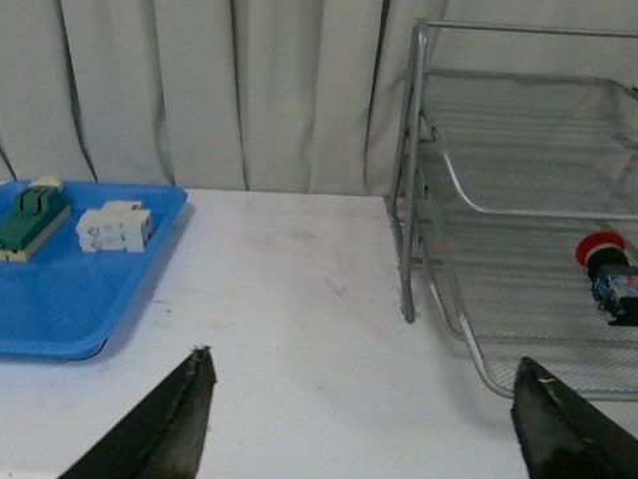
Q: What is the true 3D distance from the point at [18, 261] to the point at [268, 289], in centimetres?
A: 29.1 centimetres
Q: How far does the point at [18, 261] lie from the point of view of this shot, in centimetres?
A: 58.5 centimetres
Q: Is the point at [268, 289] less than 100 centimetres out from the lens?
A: yes
